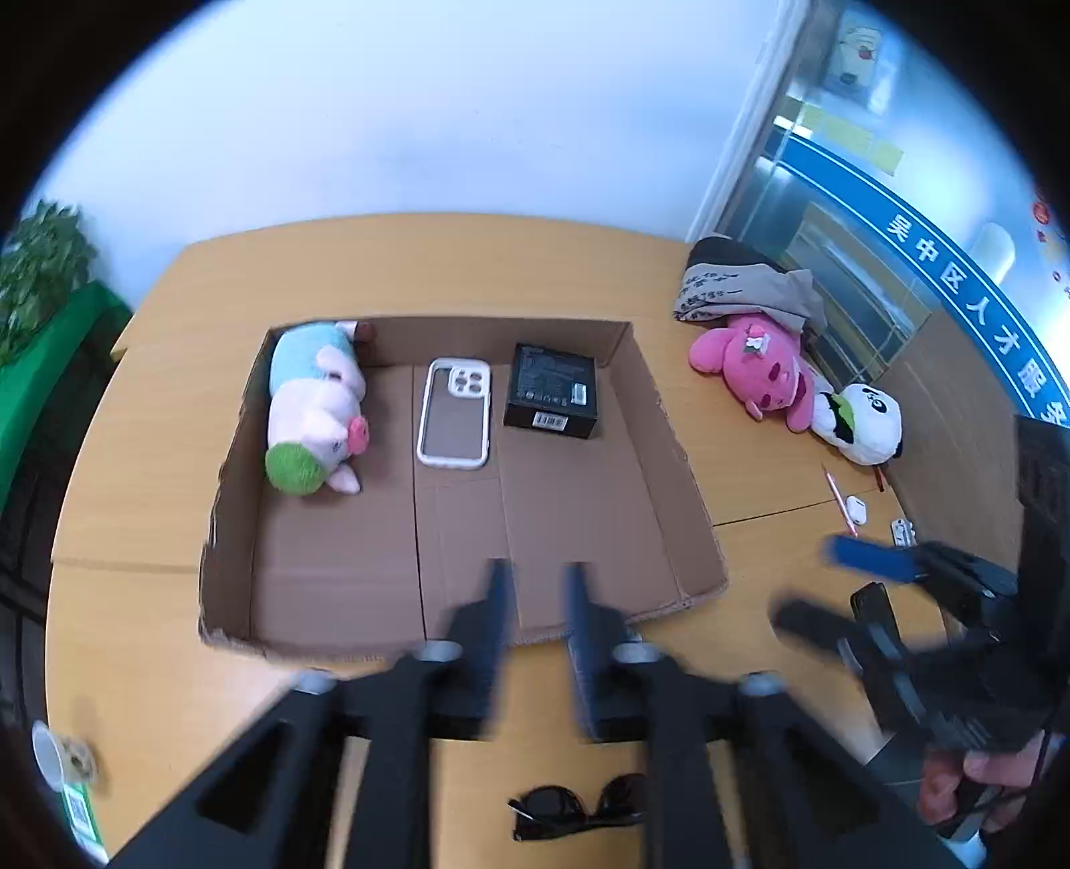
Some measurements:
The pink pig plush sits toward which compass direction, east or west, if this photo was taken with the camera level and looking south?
west
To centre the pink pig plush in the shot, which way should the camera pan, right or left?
right
